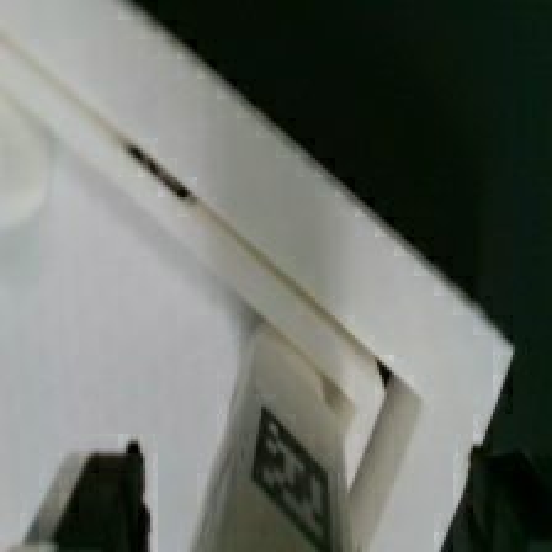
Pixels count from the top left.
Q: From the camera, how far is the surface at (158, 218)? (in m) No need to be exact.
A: 0.12 m.
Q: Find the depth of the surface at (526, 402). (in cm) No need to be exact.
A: Depth: 15 cm.
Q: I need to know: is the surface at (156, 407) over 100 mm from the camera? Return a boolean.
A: true
